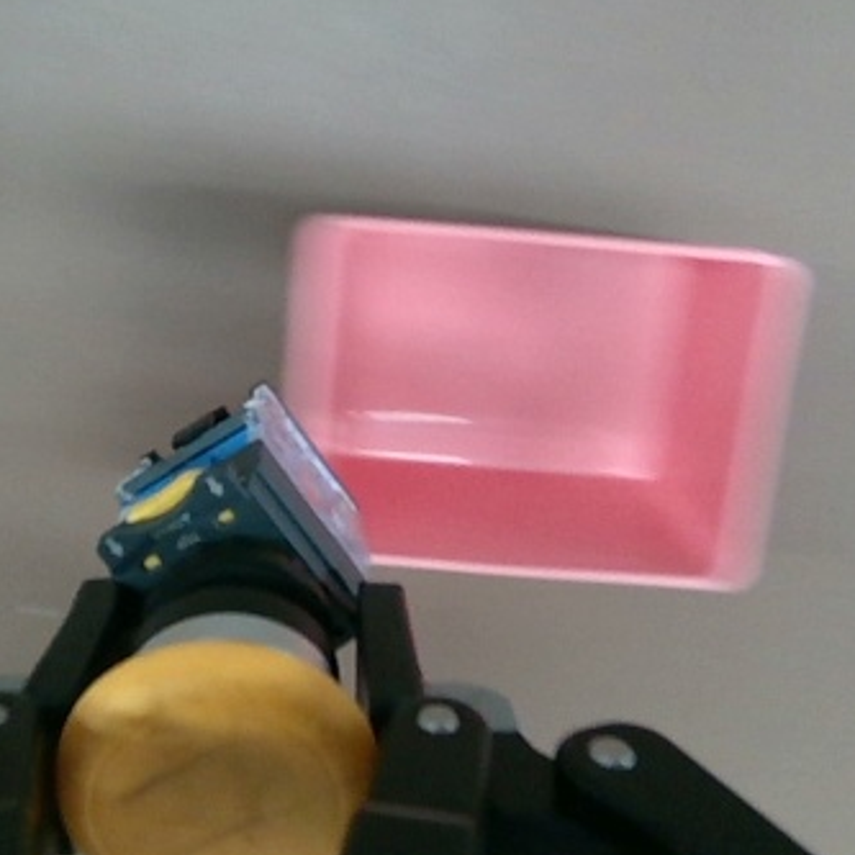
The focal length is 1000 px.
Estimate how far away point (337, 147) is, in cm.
35.6
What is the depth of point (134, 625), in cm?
15.4
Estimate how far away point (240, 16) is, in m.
0.347
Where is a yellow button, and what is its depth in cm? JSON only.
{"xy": [173, 494], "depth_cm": 15.7}
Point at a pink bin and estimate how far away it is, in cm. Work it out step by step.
Position in the image: (532, 404)
Edges: (284, 381), (783, 425)
Size in pixels = √((783 − 284)² + (425 − 381)²) = 501 px
Physical size ≈ 18.9 cm
Depth = focal length × physical size ÷ size in pixels = 1000 × 18.9 ÷ 501 = 37.7 cm
